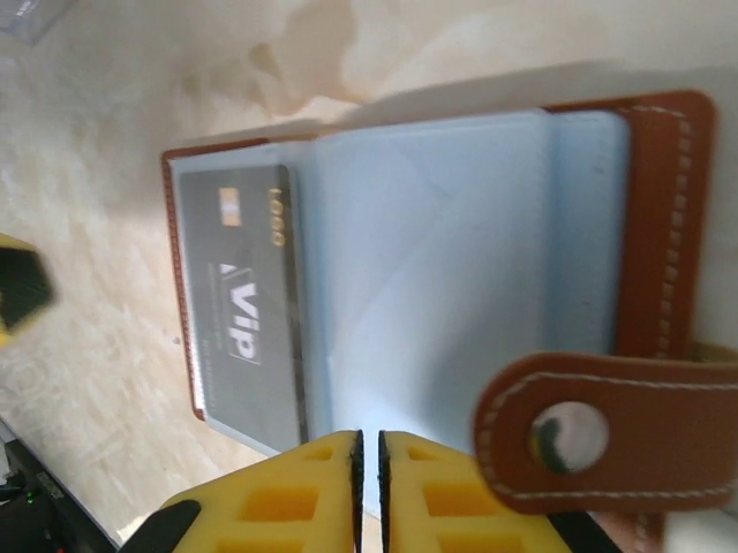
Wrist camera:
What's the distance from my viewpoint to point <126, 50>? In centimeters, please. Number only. 16.9
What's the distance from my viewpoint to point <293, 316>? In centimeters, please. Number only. 12.2
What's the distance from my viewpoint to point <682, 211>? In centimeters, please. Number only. 7.1
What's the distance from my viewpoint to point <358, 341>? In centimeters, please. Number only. 11.1
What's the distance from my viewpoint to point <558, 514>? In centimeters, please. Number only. 6.1
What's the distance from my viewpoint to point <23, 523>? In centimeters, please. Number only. 33.8
